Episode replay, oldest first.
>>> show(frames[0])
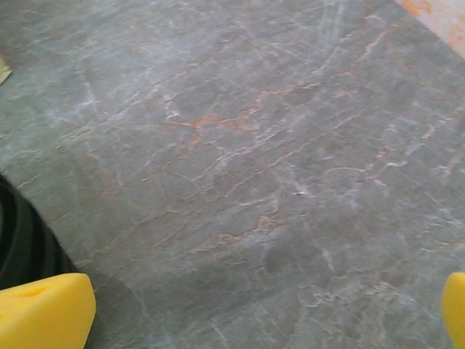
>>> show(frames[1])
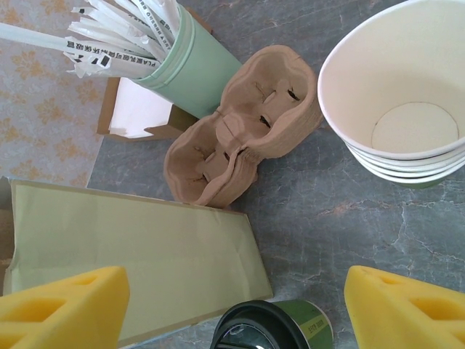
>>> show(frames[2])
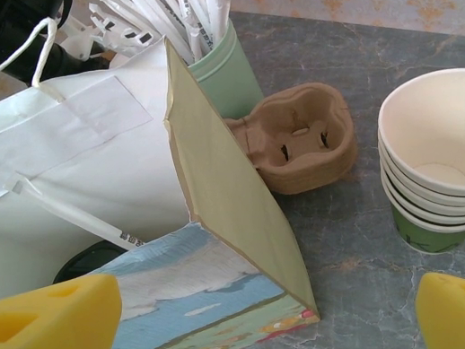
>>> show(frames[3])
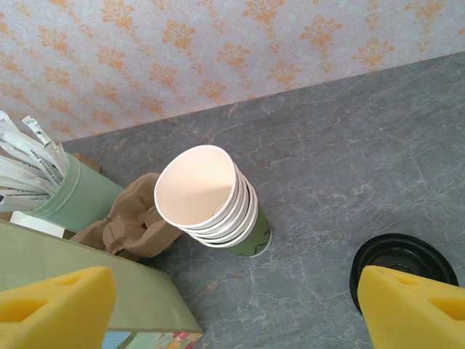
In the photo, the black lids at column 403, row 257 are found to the right of the gripper.
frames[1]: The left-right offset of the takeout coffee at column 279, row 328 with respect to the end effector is 3.3 cm right.
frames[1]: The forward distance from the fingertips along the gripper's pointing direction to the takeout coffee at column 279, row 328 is 7.1 cm.
